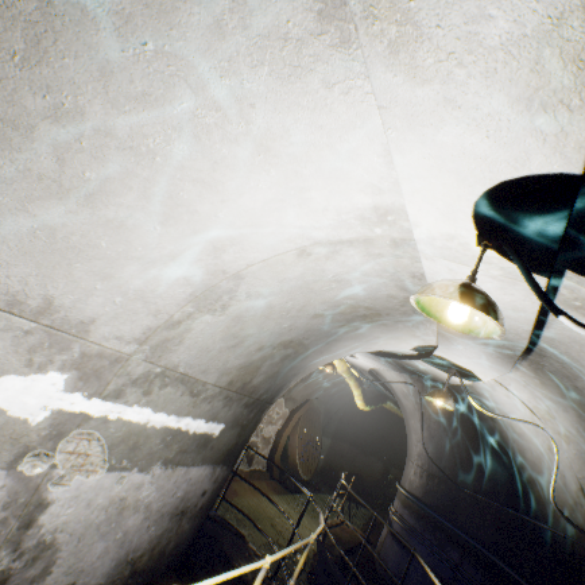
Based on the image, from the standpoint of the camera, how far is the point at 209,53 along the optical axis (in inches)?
71.5

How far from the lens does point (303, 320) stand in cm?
443

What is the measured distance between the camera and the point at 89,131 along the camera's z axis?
6.92ft

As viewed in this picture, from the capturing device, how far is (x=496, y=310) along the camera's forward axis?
1.91 m

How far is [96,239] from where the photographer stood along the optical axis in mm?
2643

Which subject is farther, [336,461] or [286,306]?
[336,461]

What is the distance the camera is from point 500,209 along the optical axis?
1.96 m

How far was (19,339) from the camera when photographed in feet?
9.12

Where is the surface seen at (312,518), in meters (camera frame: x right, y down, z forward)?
(0.71, 7.53, 14.51)

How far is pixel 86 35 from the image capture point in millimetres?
1743

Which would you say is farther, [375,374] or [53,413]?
[375,374]

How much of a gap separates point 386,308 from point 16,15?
3558 mm

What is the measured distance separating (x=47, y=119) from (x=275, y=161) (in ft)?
3.49

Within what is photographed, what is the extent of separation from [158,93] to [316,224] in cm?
132

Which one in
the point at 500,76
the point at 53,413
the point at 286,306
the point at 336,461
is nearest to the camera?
the point at 500,76

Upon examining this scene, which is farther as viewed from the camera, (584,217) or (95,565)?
(95,565)

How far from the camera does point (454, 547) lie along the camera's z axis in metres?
7.47

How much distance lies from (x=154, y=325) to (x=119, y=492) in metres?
1.71

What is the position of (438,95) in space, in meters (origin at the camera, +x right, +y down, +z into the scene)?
(0.54, -0.72, 1.52)

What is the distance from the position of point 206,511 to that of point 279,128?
5.14 meters

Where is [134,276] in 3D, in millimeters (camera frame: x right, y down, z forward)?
(-1046, -106, 3003)

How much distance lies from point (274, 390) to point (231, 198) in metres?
3.47

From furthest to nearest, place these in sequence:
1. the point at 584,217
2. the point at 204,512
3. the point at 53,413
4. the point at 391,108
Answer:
the point at 204,512 > the point at 53,413 > the point at 584,217 > the point at 391,108
